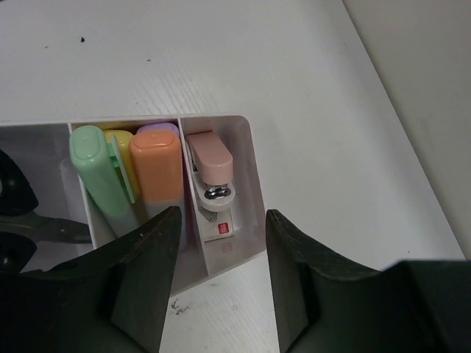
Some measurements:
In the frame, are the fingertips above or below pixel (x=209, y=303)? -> above
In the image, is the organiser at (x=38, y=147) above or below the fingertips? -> above
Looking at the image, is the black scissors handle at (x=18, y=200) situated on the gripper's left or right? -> left
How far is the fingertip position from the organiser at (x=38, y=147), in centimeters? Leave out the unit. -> 9.1
